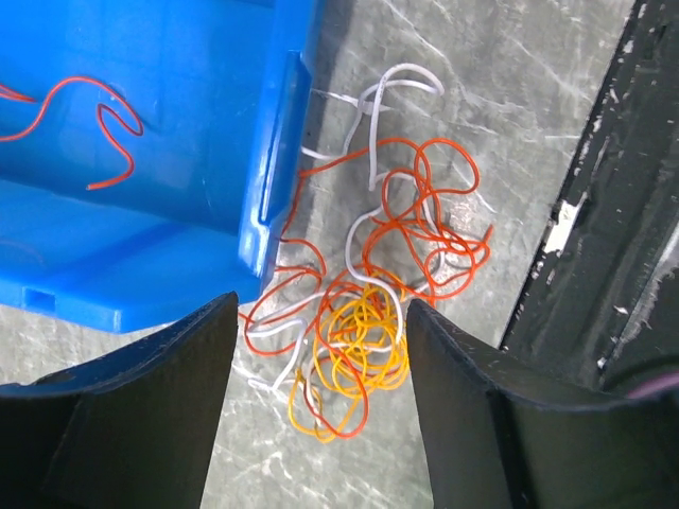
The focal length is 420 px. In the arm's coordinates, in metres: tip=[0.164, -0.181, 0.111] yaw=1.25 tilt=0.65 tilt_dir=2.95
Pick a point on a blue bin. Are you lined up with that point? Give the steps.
Blue bin: at (125, 257)
Going straight down, the gripper lands at: (347, 246)
Offset right in the image ≈ -0.096 m
Offset up in the image ≈ 0.007 m (measured in the arm's xy plane; from this camera angle, the point appears below the landing spot)
Image right, in the arm's axes = (cos(yaw), sin(yaw)) = (cos(1.25), sin(1.25)) = (0.315, 0.949)
Image up, in the arm's axes = (-sin(yaw), cos(yaw)) = (-0.949, 0.315)
Move = offset right · image right + offset up · image up = -0.096 · (0.315, 0.949) + 0.007 · (-0.949, 0.315) = (-0.037, -0.089) m
Target = tip + move = (0.164, -0.181) + (-0.037, -0.089) = (0.127, -0.270) m
Distance to move = √((-0.037)² + (-0.089)²) = 0.096 m
Lined up (within 0.02 m)? 0.096 ≥ 0.02, so no
